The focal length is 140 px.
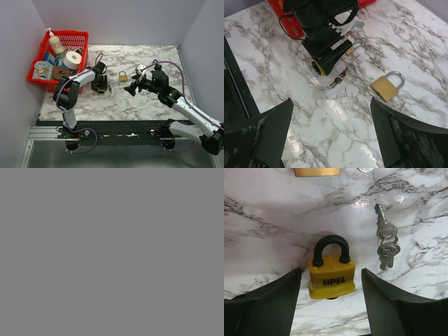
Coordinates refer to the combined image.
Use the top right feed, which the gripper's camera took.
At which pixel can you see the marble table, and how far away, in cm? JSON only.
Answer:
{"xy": [329, 140], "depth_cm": 35.6}

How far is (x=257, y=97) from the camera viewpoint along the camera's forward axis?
1.335 feet

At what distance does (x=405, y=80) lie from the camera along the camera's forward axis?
1.371 ft

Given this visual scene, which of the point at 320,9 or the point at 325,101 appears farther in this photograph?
the point at 325,101

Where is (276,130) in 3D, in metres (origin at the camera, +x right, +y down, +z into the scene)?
(-0.048, 0.037, 0.110)

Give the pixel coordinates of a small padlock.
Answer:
(352, 48)

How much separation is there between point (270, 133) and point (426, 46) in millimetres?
537

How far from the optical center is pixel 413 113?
37.8cm

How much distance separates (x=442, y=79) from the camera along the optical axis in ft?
1.362

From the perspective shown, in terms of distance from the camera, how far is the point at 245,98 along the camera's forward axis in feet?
1.348

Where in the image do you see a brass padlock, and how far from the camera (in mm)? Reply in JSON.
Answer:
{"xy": [385, 86], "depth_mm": 394}

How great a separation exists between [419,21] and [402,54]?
173 mm

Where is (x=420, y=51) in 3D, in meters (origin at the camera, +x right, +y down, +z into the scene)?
(0.280, -0.111, 0.458)

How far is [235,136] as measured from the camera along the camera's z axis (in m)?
0.066

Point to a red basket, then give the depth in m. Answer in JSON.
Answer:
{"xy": [288, 22], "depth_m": 0.408}

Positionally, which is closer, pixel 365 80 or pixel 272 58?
pixel 365 80

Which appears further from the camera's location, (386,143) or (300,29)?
(300,29)

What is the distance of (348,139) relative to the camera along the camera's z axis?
1.167 feet

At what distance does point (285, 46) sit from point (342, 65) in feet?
0.701

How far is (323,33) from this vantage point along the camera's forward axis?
301 millimetres

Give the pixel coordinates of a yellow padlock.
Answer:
(316,67)

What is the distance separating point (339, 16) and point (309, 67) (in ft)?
0.599
